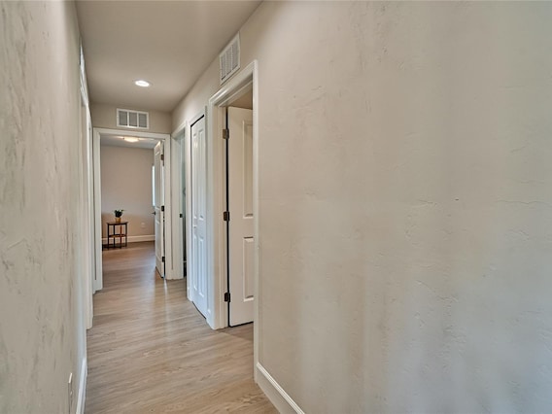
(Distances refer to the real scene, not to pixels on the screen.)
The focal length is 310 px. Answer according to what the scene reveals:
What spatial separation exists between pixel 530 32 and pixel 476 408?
100cm

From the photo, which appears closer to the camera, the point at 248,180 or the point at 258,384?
the point at 258,384

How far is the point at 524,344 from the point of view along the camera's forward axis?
0.77 m

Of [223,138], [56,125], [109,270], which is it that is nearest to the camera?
[56,125]

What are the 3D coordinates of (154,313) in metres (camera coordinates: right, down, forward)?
(-1.32, 1.15, 3.33)

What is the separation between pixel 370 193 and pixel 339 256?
33 centimetres

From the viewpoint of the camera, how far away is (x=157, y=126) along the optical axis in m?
4.38

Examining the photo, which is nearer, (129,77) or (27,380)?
(27,380)

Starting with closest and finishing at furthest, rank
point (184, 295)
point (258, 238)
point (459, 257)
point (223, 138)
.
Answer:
point (459, 257) < point (258, 238) < point (223, 138) < point (184, 295)

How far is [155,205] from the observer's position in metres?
5.24

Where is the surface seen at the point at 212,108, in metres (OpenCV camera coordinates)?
(-0.58, -0.89, 2.79)

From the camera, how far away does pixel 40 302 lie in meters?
0.86

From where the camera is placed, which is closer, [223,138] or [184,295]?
[223,138]

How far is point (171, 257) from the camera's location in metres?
4.57

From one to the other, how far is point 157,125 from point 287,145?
326 cm

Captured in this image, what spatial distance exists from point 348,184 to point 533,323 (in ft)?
2.45

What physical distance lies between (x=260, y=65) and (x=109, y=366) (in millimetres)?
2434

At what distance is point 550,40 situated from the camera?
0.71 metres

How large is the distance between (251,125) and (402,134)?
2.09m

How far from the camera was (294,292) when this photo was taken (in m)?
1.70

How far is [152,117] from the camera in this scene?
4.33 metres

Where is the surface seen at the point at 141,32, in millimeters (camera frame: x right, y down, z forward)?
(-992, -1286, 2273)

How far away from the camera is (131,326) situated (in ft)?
9.89
